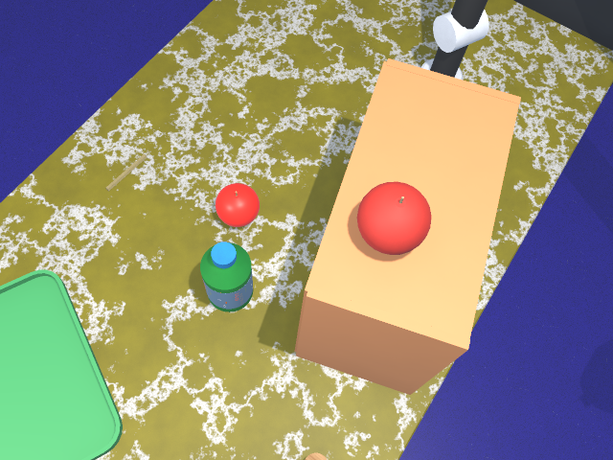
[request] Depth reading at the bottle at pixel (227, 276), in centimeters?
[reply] ~72.9 cm.
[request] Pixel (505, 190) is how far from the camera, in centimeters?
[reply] ~93.2 cm.
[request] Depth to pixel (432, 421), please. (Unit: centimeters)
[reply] ~154.2 cm.
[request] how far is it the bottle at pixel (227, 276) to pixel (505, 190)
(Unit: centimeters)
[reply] ~47.4 cm.
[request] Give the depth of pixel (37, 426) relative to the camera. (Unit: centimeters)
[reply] ~74.4 cm.
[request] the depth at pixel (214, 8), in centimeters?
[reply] ~105.8 cm.
